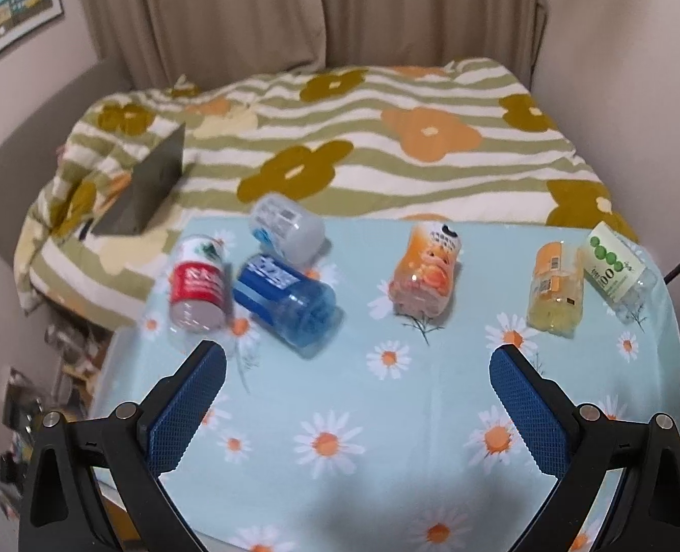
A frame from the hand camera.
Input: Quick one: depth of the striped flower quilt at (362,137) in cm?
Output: 74.8 cm.
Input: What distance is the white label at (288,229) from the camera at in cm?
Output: 32.2 cm.
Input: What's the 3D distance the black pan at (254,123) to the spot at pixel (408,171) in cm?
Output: Not in the image.
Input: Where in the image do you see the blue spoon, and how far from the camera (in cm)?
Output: No blue spoon visible.
